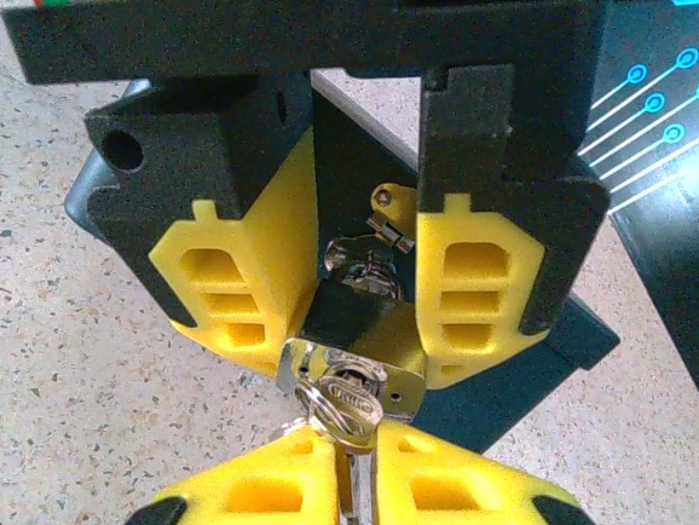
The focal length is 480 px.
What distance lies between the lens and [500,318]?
83 mm

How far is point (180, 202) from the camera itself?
71 millimetres

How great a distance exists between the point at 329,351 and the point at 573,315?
0.264ft

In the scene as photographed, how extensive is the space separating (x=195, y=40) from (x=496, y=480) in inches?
2.70

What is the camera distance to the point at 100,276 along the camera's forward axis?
0.203m

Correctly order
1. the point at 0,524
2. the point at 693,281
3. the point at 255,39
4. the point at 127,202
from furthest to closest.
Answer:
1. the point at 693,281
2. the point at 0,524
3. the point at 127,202
4. the point at 255,39

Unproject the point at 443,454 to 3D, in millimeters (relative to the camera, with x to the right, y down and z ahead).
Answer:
(15, 30, 74)

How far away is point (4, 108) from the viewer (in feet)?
0.703

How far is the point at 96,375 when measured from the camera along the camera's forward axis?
0.606ft

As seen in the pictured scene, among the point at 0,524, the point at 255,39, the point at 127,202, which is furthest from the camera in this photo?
the point at 0,524

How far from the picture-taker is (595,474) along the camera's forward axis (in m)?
0.307

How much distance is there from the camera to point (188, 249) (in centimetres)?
7.7

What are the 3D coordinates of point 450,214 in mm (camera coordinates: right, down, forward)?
(14, -6, 65)

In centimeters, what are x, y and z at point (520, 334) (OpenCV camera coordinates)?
(3.1, 1.3, 8.6)

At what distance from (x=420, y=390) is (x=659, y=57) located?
514 mm

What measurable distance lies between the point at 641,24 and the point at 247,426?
527 mm

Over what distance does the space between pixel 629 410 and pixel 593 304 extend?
0.089 m

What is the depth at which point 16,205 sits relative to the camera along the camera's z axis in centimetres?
19.8

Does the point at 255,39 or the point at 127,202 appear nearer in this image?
the point at 255,39

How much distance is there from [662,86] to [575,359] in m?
0.439

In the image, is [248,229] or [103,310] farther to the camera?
[103,310]

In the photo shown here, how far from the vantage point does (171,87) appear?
0.065m

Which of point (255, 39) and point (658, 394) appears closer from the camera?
point (255, 39)
